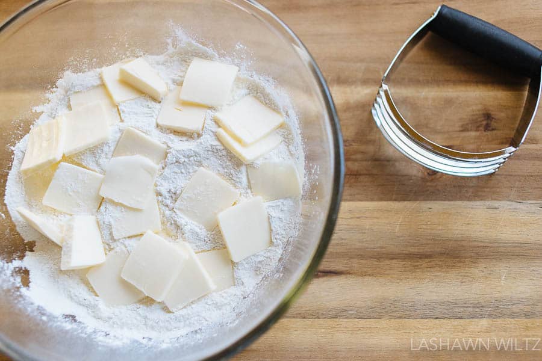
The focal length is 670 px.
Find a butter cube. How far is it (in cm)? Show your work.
Location: (154, 266)
Opposite edges: (142, 291), (166, 240)
Span in pixels = sqrt((166 - 142)^2 + (291 - 240)^2) = 56 px
Actual span ≈ 3.6 cm
Depth = focal length * actual span / span in pixels = 670 * 3.6 / 56 = 43.1 cm
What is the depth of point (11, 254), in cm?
45.4
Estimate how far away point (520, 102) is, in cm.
48.9
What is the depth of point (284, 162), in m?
0.451
